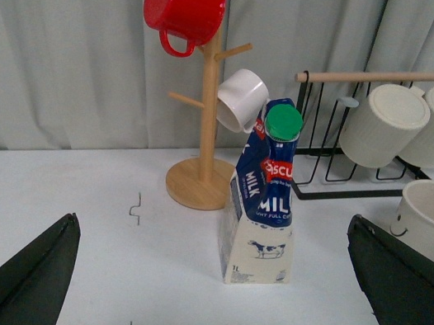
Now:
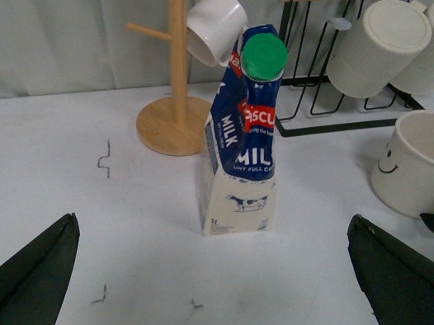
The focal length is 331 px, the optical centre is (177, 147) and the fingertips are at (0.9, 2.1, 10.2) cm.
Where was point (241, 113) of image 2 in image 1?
[263, 170]
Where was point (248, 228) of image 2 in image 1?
[267, 277]
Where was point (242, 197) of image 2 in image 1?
[262, 243]
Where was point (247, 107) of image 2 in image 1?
[269, 162]
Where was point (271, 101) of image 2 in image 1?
[289, 158]
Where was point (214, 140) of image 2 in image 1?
[238, 192]
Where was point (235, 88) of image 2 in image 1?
[258, 149]
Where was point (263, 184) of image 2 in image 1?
[282, 231]
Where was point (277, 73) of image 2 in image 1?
[294, 135]
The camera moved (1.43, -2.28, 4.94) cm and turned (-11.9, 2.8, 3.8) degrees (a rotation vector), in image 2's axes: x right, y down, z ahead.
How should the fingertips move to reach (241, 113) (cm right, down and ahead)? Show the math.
In image 1: (263, 170)
Lens distortion: small
Corrected for the turn = (263, 170) rotated by (11.9, -2.8, -3.8) degrees = (246, 96)
Disparity in y = 96 − 113 = -17 px
Pixels from centre = 96 − 147 = -51 px
Depth = (focal length × move down − pixels from centre × move ahead) / disparity = (331 × (-2.28) − (-51) × 4.94) / (-17) = (-754.68 − (-251.94)) / (-17) = -502.74 / (-17) = 29.6 cm
Right of the camera = (x − centre x) × depth / focal length = (241 − 177) × 29.6 / 331 = 5.7 cm
Down from the camera = (y − centre y) × depth / focal length = (113 − 147) × 29.6 / 331 = -3.0 cm
Offset = (right, down, depth) − fingertips = (5.7, -3.0, 29.6) − (0.9, 2.1, 10.2) = (4.8, -5.1, 19.4) cm
If I closed now, would that point be between the fingertips? no
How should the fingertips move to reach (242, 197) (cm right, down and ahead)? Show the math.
In image 1: (262, 243)
Lens distortion: small
Corrected for the turn = (262, 243) rotated by (11.9, -2.8, -3.8) degrees = (246, 166)
Disparity in y = 166 − 197 = -31 px
Pixels from centre = 166 − 147 = 19 px
Depth = (focal length × move down − pixels from centre × move ahead) / disparity = (331 × (-2.28) − 19 × 4.94) / (-31) = (-754.68 − 93.86) / (-31) = -848.54 / (-31) = 27.4 cm
Right of the camera = (x − centre x) × depth / focal length = (242 − 177) × 27.4 / 331 = 5.4 cm
Down from the camera = (y − centre y) × depth / focal length = (197 − 147) × 27.4 / 331 = 4.1 cm
Offset = (right, down, depth) − fingertips = (5.4, 4.1, 27.4) − (0.9, 2.1, 10.2) = (4.5, 2.0, 17.2) cm
If I closed now, would that point be between the fingertips? no
